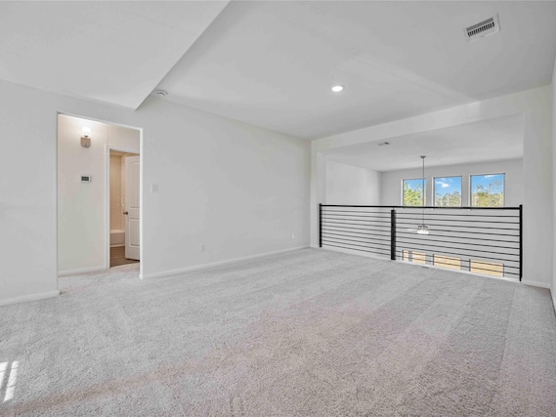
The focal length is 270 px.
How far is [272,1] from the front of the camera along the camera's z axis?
1.98 meters

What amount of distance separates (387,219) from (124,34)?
9.47 metres

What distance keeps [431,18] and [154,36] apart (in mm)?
2178

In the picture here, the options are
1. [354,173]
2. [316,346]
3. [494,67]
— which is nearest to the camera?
[316,346]

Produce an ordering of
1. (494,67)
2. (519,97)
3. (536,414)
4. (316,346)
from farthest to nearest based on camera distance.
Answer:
(519,97) → (494,67) → (316,346) → (536,414)

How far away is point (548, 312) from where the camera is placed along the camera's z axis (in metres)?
2.40

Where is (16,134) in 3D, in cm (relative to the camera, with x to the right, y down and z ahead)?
(-271, -77, 292)

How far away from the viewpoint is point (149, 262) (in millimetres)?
3775

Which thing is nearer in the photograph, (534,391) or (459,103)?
(534,391)

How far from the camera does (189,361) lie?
5.86 ft

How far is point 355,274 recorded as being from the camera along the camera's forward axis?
378 centimetres

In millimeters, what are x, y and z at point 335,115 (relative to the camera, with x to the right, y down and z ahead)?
(977, -1553, 4458)

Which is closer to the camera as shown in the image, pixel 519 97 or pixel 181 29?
pixel 181 29

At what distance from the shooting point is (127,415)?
53.1 inches

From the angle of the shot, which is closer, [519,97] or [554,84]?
[554,84]

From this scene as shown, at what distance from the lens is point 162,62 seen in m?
2.48

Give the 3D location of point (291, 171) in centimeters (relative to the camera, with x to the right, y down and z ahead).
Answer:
(31, -81, 585)

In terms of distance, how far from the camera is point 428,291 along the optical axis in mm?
3036

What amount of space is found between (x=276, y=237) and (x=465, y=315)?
360 cm

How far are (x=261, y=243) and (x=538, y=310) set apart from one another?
3949 mm

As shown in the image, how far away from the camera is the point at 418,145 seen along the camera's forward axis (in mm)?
5904

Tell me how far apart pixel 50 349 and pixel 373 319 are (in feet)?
8.18

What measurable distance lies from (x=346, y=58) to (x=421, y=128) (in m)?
2.33
